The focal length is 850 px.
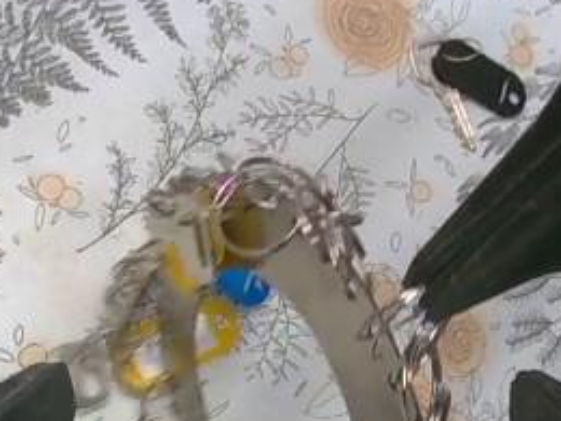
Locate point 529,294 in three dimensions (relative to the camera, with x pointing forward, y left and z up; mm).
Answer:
(362, -108, -37)

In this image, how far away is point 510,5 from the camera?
15.71 inches

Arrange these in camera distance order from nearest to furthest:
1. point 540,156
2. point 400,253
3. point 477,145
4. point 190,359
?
1. point 540,156
2. point 190,359
3. point 400,253
4. point 477,145

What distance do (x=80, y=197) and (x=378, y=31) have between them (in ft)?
0.487

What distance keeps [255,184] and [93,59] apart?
0.167 metres

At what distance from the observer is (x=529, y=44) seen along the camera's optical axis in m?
0.397

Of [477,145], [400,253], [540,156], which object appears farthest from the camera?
[477,145]

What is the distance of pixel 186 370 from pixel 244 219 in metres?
0.132

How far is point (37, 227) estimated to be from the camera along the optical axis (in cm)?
30.1

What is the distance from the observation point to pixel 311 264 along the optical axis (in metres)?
0.180

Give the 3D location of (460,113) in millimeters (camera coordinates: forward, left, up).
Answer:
(374, -79, 42)

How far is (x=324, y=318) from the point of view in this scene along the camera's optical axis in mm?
184

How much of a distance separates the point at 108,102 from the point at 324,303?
16.8 cm

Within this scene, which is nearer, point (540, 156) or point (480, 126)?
point (540, 156)

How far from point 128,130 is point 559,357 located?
204mm

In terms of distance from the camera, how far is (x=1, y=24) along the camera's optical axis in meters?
0.316

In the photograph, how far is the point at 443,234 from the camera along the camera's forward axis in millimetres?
167

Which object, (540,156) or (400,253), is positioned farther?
(400,253)

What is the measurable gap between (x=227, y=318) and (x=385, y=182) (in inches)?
3.63

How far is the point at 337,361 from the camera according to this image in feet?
0.609

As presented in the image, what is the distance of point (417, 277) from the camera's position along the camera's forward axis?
0.169 m

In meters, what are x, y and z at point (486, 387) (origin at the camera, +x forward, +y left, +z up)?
(0.344, -0.085, -0.073)
